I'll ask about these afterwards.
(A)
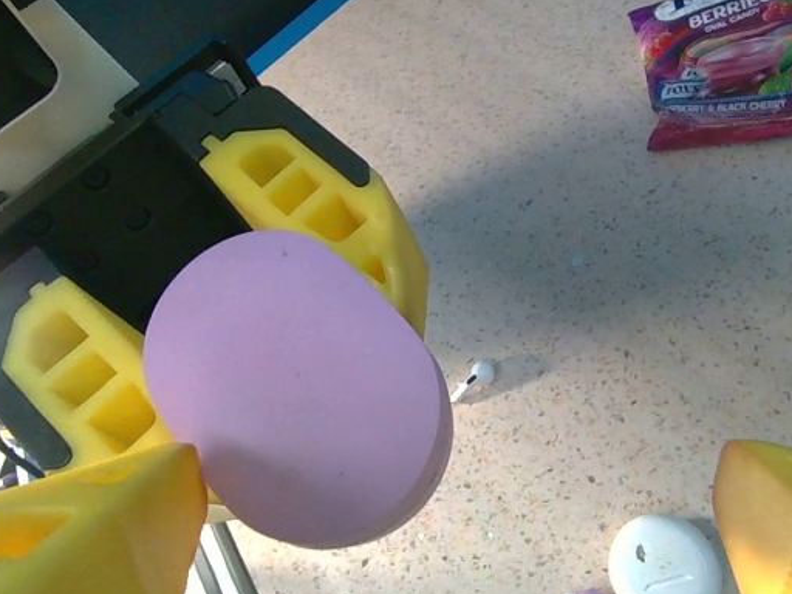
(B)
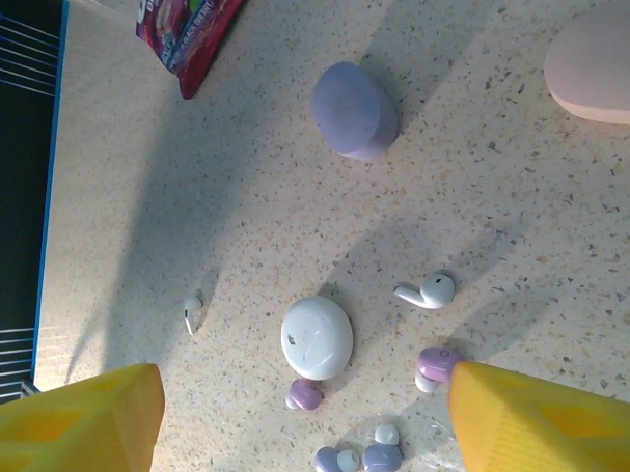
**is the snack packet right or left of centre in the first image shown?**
right

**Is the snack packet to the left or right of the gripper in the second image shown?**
left

